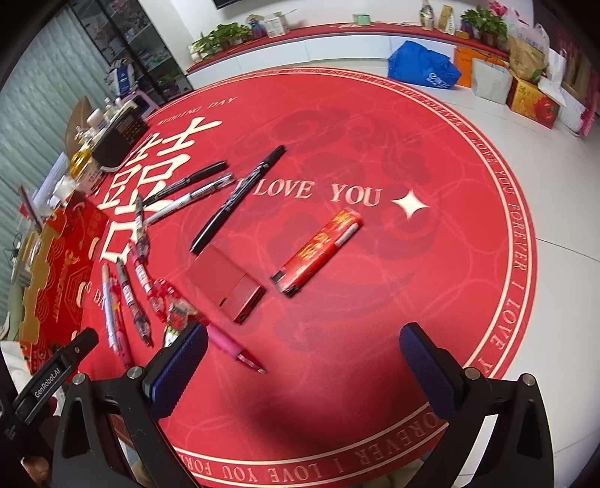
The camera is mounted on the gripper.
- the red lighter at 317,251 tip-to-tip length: 79mm
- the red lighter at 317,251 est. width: 19mm
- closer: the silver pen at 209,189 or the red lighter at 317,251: the red lighter
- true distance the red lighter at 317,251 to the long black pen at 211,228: 105mm
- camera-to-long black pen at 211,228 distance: 201mm
